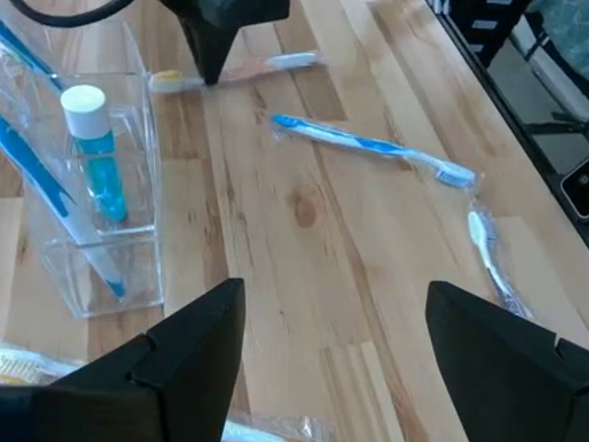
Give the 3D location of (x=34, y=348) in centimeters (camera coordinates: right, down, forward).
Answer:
(-14.9, 7.3, 24.5)

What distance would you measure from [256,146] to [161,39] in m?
0.163

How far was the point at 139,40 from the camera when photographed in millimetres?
424

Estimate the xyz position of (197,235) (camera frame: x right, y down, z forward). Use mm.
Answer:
(-69, 10, 310)

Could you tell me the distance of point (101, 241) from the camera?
25.9 centimetres

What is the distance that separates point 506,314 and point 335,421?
0.199 m

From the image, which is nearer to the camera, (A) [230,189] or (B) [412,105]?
(A) [230,189]

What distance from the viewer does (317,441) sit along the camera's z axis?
246 millimetres

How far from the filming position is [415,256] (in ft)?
1.103

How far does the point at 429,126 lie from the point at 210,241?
0.836 ft

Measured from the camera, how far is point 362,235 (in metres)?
0.338

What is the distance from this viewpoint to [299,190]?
35.2 centimetres

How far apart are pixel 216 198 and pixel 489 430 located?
0.908 ft

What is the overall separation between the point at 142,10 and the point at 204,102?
5.94 inches

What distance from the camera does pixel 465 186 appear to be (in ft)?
1.269

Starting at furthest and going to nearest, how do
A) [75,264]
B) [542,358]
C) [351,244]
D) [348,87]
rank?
[348,87] > [351,244] > [75,264] > [542,358]

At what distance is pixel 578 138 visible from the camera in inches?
78.62

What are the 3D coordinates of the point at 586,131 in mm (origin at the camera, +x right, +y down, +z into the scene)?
(1395, -425, 2040)

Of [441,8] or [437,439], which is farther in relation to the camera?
[441,8]

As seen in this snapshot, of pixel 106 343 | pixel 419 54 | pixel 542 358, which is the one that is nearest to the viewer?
pixel 542 358

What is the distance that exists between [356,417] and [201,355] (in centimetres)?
21.6

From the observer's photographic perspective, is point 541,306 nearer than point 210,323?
No

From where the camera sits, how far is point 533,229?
378mm
